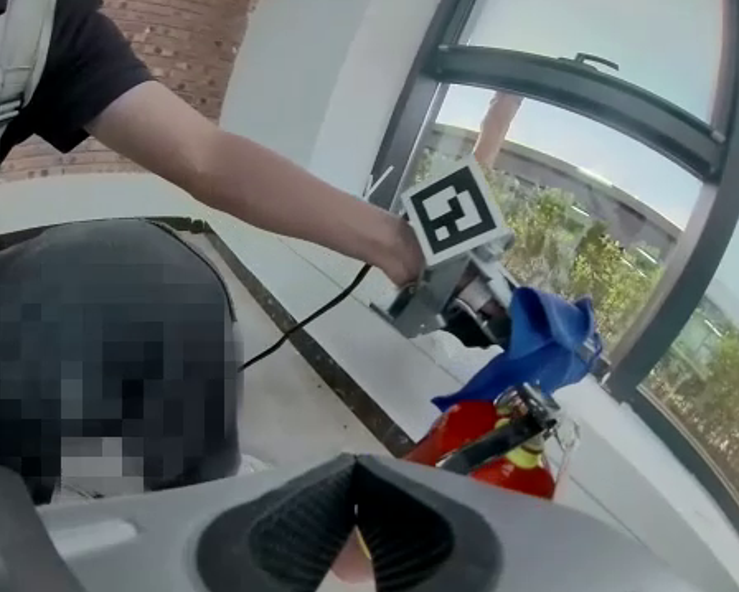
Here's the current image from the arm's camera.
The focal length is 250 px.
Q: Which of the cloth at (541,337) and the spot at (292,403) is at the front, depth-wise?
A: cloth at (541,337)
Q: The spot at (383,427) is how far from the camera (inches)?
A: 22.5
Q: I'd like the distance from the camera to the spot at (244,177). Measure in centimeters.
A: 22.6
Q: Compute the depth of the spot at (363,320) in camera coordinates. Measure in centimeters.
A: 59.1
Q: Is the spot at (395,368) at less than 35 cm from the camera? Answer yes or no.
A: No.
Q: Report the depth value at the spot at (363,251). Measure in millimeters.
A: 255
